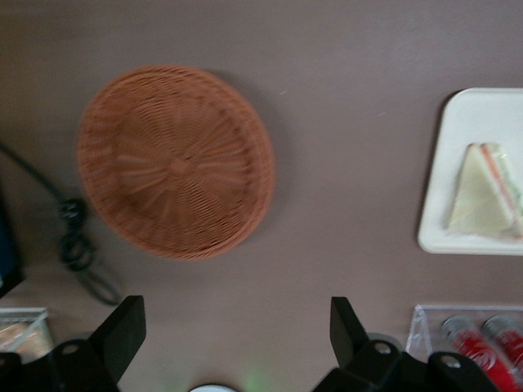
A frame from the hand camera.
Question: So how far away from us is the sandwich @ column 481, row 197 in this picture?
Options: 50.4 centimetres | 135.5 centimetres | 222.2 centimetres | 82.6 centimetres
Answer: 50.4 centimetres

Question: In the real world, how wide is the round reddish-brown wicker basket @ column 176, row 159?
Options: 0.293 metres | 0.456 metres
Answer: 0.293 metres

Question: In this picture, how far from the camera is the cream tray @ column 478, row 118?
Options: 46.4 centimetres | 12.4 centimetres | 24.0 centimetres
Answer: 46.4 centimetres

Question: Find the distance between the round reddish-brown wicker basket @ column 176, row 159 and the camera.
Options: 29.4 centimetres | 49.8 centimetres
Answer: 49.8 centimetres

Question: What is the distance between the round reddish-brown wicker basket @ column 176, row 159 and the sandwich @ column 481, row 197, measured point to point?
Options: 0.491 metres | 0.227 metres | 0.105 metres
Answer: 0.491 metres

